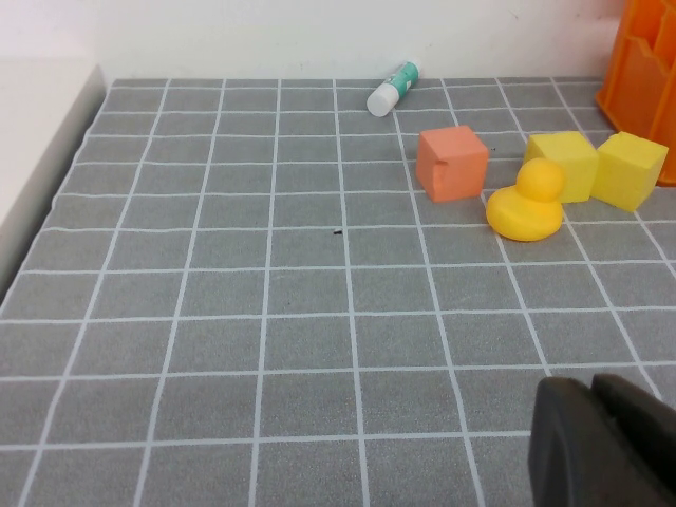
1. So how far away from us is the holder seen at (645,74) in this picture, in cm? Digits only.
46.4
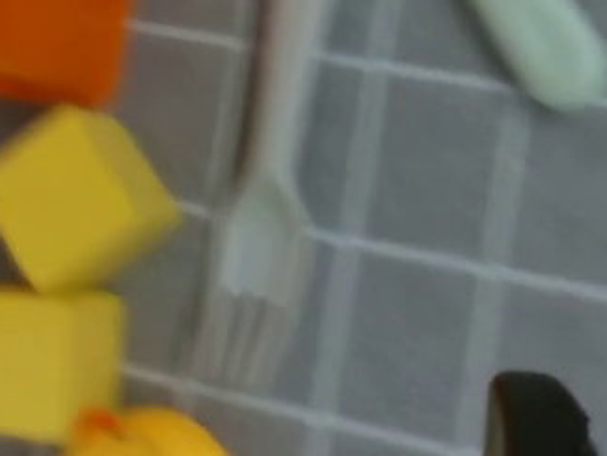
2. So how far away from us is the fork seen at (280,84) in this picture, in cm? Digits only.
32.2
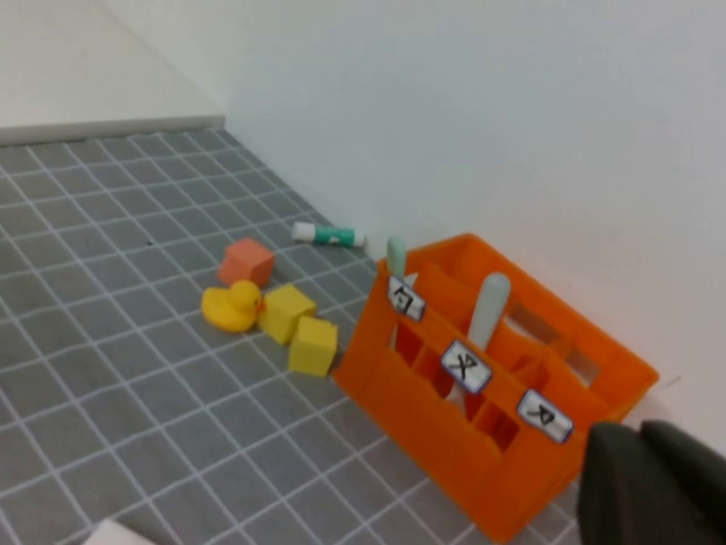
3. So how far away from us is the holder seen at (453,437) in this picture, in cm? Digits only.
52.2
